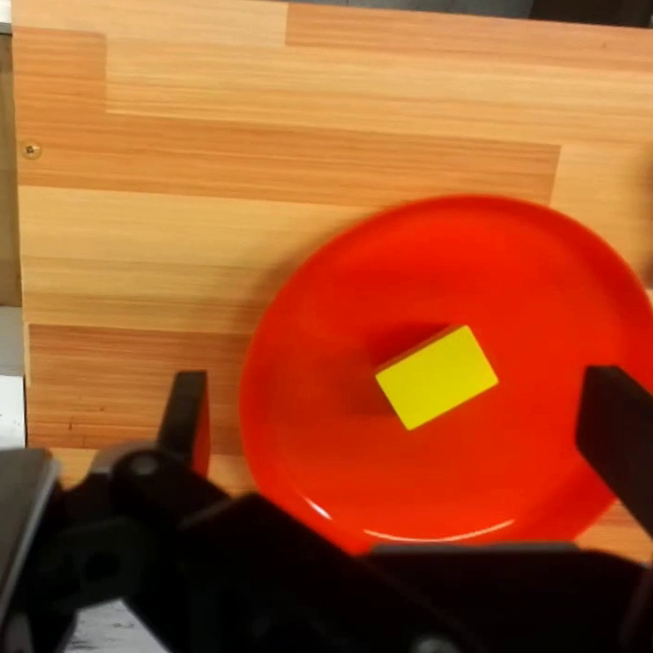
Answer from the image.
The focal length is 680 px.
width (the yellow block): 31 mm
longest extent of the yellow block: 46 mm
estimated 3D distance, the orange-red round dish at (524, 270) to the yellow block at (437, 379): 62 mm
